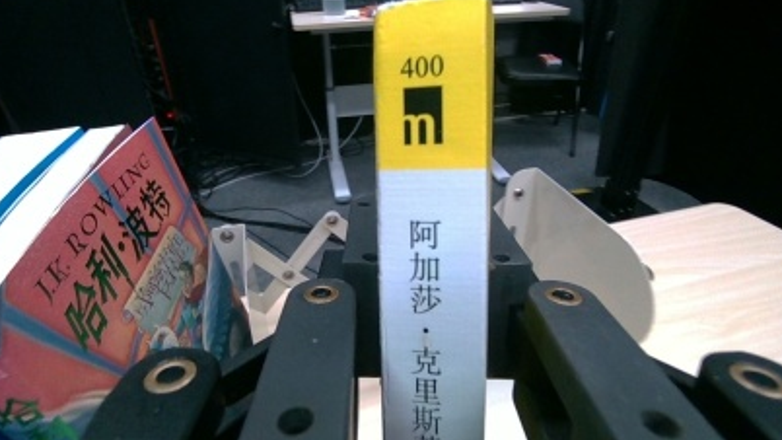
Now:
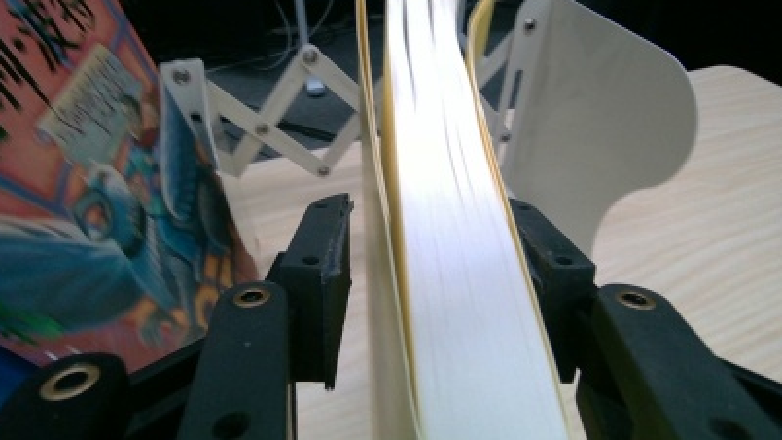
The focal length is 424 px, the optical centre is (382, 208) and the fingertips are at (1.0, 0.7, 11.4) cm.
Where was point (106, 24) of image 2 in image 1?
[176, 208]
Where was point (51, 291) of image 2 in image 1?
out of view
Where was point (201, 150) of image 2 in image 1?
[235, 293]
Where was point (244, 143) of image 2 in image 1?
[272, 285]
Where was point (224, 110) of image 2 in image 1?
[259, 259]
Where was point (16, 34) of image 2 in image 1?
[120, 238]
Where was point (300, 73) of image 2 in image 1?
[322, 232]
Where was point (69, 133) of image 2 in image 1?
[143, 307]
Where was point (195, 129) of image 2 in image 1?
[233, 275]
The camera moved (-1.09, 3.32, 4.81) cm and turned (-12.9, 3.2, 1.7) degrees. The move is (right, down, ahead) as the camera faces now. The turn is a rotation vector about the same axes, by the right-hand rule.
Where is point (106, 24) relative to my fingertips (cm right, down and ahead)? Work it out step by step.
In image 1: (176, 208)
Lens distortion: small
Without the rotation = (176, 208) rotated by (12.9, -3.2, -1.7) degrees = (139, 116)
Parallax in y = 116 − 24 = 92 px
Pixels from centre = 116 − 208 = -92 px
Depth = (focal length × move down − pixels from centre × move ahead) / parallax = (424 × 3.32 − (-92) × 4.81) / 92 = (1407.68 − (-442.52)) / 92 = 1850.2 / 92 = 20.1 cm
Right of the camera ≈ -13.3 cm
Down from the camera ≈ -8.8 cm
From the fingertips = (right, down, depth) − fingertips = (-13.3, -8.8, 20.1) − (1.0, 0.7, 11.4) = (-14.3, -9.5, 8.7) cm
Would the fingertips close on that exact spot? no
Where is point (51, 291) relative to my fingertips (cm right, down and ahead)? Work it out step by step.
In image 1: out of view, so can't triangulate
Depth ≈ 12.2 cm
Right of the camera = (x − centre x) × depth / focal length = (51 − 382) × 12.2 / 424 = -9.5 cm
Down from the camera = (y − centre y) × depth / focal length = (291 − 208) × 12.2 / 424 = 2.4 cm
From the fingertips = (right, down, depth) − fingertips = (-9.5, 2.4, 12.2) − (1.0, 0.7, 11.4) = (-10.5, 1.7, 0.8) cm
Would the fingertips close on that exact spot? no
